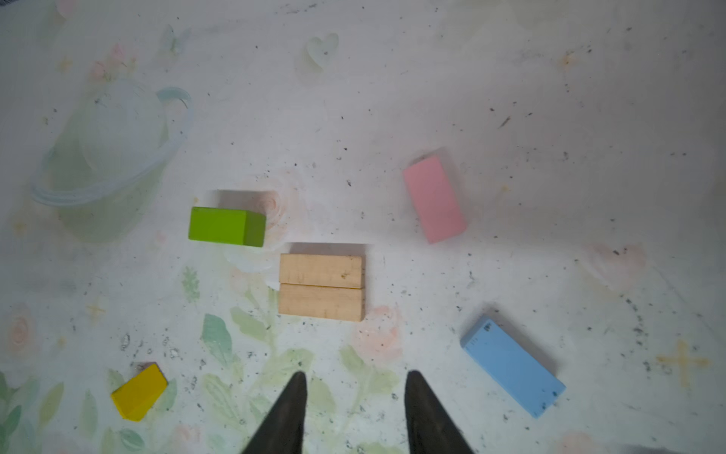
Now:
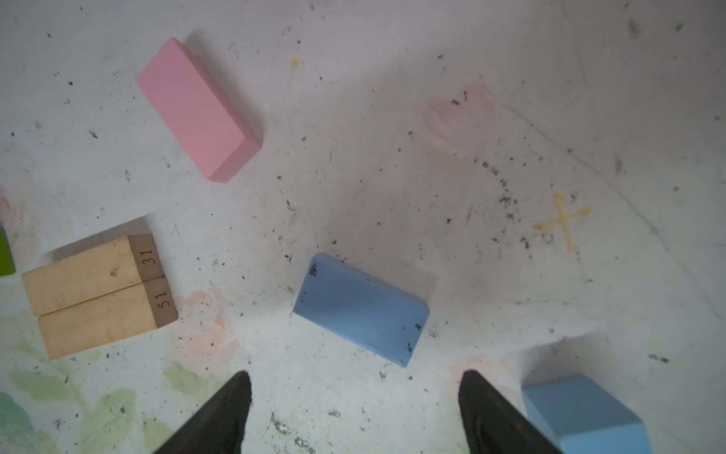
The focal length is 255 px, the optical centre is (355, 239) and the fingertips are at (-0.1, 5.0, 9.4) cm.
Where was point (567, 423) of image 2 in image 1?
out of view
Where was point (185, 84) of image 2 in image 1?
[435, 183]
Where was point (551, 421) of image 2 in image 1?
out of view
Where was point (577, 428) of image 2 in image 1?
out of view
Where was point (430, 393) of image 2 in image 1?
[540, 446]
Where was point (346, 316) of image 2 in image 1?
[501, 365]
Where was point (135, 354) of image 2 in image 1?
[323, 330]
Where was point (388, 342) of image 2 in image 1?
[527, 396]
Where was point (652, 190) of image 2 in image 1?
out of view
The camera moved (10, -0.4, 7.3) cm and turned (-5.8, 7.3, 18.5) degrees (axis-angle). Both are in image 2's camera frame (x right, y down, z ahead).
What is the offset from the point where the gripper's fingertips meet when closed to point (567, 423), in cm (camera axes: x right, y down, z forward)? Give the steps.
Match in image 1: out of view, so can't triangulate
Estimated depth ≈ 10.4 cm
Right of the camera ≈ 8.7 cm
Down from the camera ≈ 7.0 cm
Offset = (right, down, depth) - fingertips = (8.7, 7.0, 10.4) - (-0.1, 5.0, 9.4) = (8.8, 2.0, 1.0) cm
Between the fingers? no
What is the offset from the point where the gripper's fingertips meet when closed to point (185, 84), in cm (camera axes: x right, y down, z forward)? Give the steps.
Match in image 1: (435, 183)
Lens distortion: small
Without the rotation = (435, 183) rotated by (5.8, -7.3, -18.5) degrees = (377, 140)
Shift in x = 377 - 185 = 192 px
Pixels from centre = 377 - 355 = 22 px
Depth = (focal length * move right - pixels from centre * move ahead) / shift = (255 * 10 - 22 * 7.3) / 192 = (2550 - 160.6) / 192 = 2389.4 / 192 = 12.4 cm
Right of the camera ≈ -8.3 cm
Down from the camera ≈ -7.1 cm
Offset = (right, down, depth) - fingertips = (-8.3, -7.1, 12.4) - (-0.1, 5.0, 9.4) = (-8.2, -12.1, 3.0) cm
Between the fingers? no
